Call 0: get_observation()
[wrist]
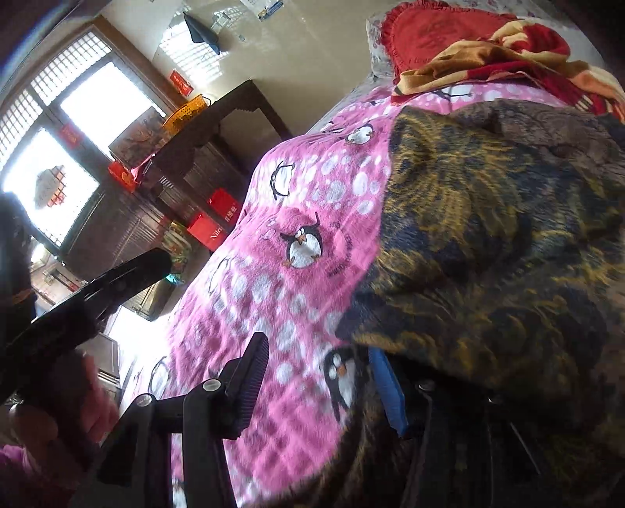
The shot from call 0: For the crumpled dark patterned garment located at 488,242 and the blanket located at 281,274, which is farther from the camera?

blanket

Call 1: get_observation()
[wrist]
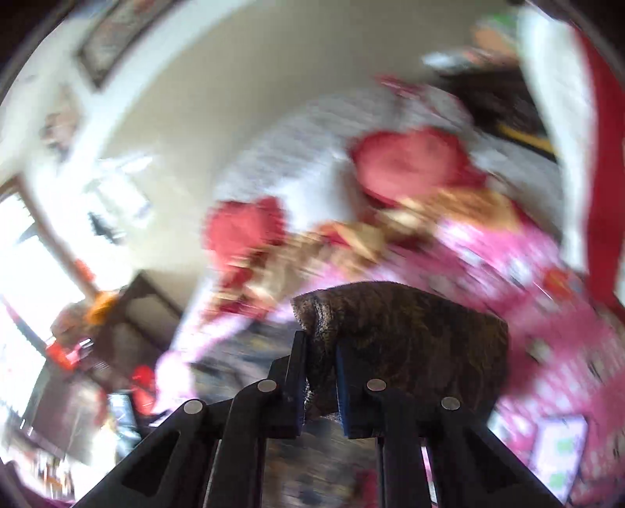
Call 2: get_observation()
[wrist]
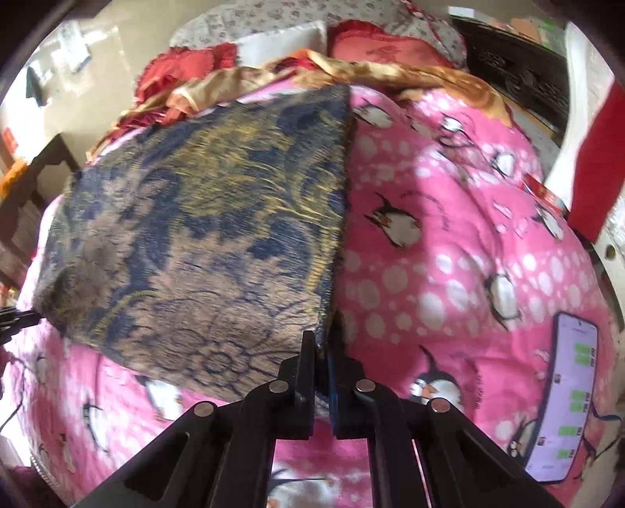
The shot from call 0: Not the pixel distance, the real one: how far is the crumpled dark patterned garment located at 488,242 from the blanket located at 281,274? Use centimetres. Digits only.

14.8

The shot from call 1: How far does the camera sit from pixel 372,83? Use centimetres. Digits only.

89.3

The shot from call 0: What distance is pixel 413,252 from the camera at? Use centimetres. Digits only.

10.8

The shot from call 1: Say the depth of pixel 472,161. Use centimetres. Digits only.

61.8

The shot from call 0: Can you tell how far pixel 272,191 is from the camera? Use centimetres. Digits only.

29.2

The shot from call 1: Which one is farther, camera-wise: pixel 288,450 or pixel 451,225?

pixel 451,225

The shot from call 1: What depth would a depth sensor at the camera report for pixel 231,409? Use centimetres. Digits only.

6.4

